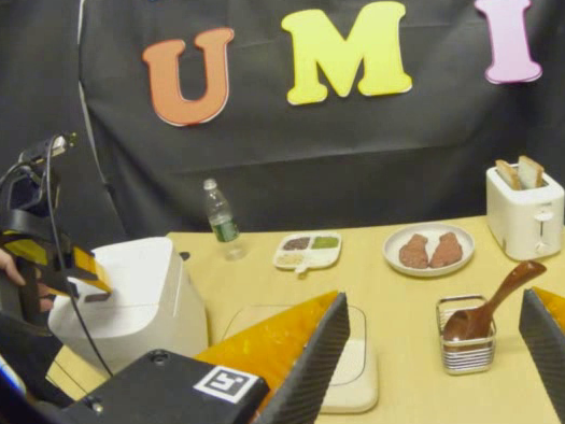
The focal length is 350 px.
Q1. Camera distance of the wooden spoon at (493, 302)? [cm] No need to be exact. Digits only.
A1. 36

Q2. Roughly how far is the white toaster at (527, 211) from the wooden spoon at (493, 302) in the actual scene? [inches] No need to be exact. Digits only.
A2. 10

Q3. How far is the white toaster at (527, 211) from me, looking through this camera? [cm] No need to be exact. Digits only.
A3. 50

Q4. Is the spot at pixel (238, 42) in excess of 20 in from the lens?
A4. Yes.

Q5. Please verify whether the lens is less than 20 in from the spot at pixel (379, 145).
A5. No.

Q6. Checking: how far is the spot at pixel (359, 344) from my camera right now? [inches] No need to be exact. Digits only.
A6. 19

